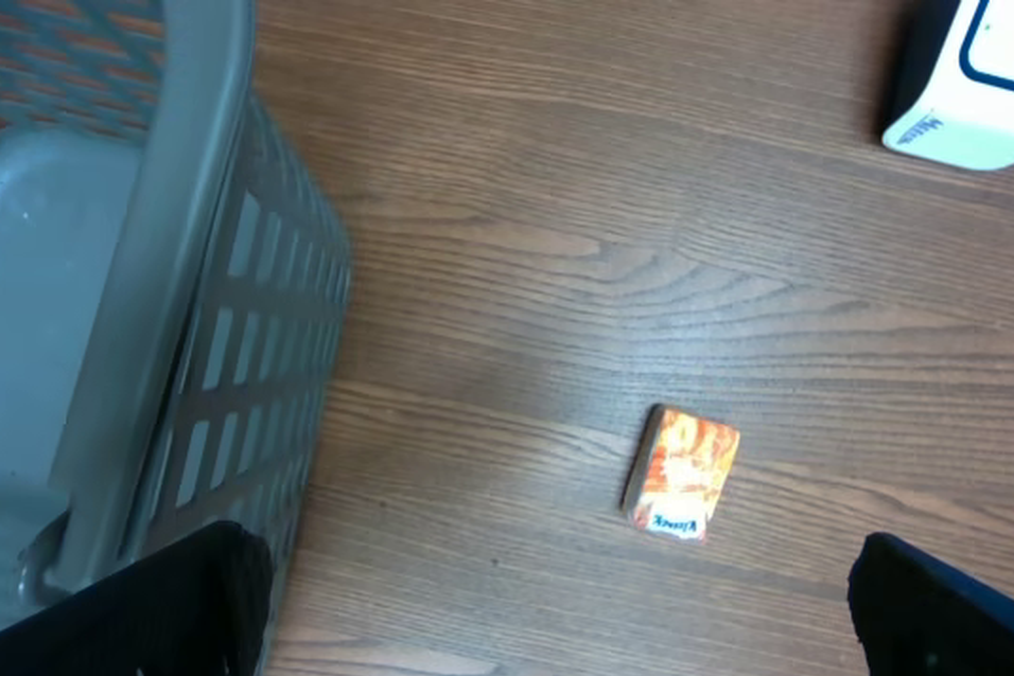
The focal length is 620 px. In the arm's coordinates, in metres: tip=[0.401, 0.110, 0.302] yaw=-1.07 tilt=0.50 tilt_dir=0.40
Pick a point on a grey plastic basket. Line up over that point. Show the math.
Grey plastic basket: pixel (148, 247)
Spot straight below the gripper: (522, 414)
Error right in the image ~ -0.076 m
Error up in the image ~ 0.052 m
Image right, in the arm's axes = (cos(yaw), sin(yaw)) = (cos(-1.07), sin(-1.07)) = (0.480, -0.877)
Image up, in the arm's axes = (-sin(yaw), cos(yaw)) = (0.877, 0.480)
Move = error right * image right + error up * image up = -0.076 * (0.480, -0.877) + 0.052 * (0.877, 0.480) = (0.009, 0.092) m
Target = tip + move = (0.401, 0.110) + (0.009, 0.092) = (0.410, 0.202) m
Distance to move = sqrt(0.009**2 + 0.092**2) = 0.092 m
Lined up before the move (within 0.02 m)? 0.092 >= 0.02, so no
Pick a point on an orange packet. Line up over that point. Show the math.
Orange packet: pixel (687, 451)
Spot straight below the gripper: (522, 414)
Error right in the image ~ 0.101 m
Error up in the image ~ -0.019 m
Image right, in the arm's axes = (cos(yaw), sin(yaw)) = (cos(-1.07), sin(-1.07)) = (0.480, -0.877)
Image up, in the arm's axes = (-sin(yaw), cos(yaw)) = (0.877, 0.480)
Move = error right * image right + error up * image up = 0.101 * (0.480, -0.877) + (-0.019) * (0.877, 0.480) = (0.032, -0.098) m
Target = tip + move = (0.401, 0.110) + (0.032, -0.098) = (0.433, 0.012) m
Distance to move = sqrt(0.032**2 + (-0.098)**2) = 0.103 m
Lined up before the move (within 0.02 m)? 0.103 >= 0.02, so no
